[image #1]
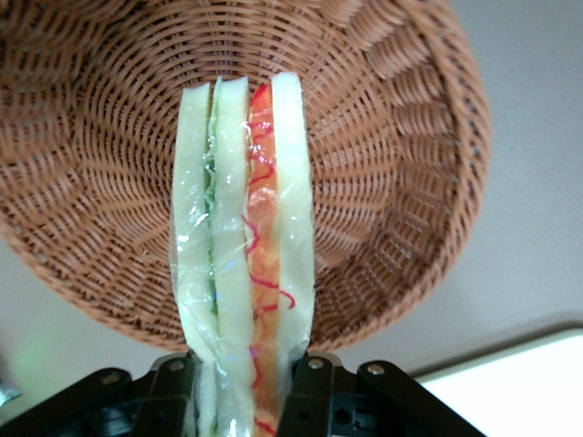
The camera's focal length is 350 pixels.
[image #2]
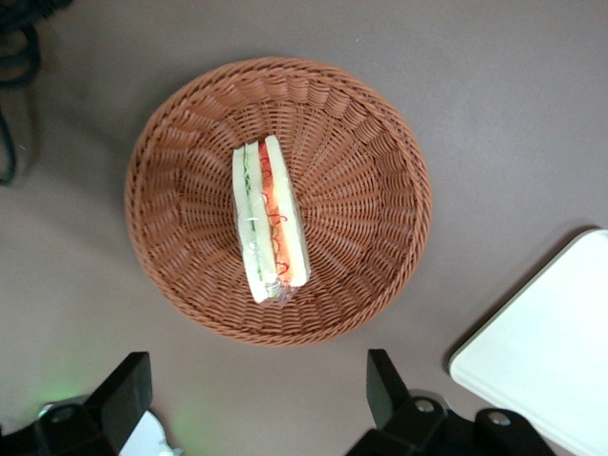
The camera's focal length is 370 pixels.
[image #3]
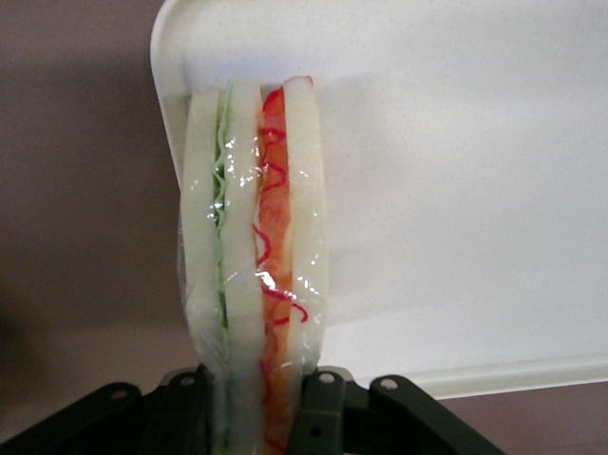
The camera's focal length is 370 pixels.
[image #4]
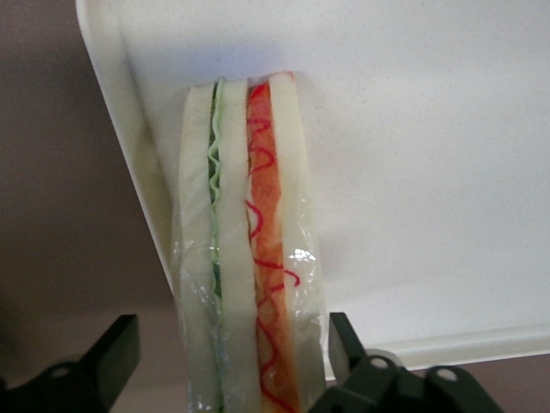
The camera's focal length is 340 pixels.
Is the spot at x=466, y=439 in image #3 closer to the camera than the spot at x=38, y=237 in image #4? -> yes
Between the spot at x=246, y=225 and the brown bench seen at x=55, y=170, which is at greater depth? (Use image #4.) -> brown bench seen at x=55, y=170
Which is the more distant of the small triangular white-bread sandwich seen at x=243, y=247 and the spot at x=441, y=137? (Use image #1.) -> spot at x=441, y=137
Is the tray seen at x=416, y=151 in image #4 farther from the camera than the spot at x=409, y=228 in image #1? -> no
